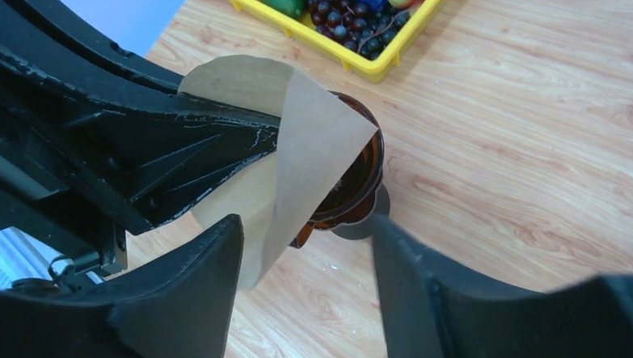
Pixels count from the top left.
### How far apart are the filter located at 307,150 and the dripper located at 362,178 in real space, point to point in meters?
0.120 m

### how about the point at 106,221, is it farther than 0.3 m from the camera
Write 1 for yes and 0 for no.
0

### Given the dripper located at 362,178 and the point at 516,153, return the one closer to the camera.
The dripper located at 362,178

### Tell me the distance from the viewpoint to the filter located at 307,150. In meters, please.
0.139 m

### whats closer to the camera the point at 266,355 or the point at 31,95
The point at 31,95

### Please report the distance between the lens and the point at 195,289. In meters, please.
0.087 m

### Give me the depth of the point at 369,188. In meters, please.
0.247 m

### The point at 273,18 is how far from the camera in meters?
0.516 m

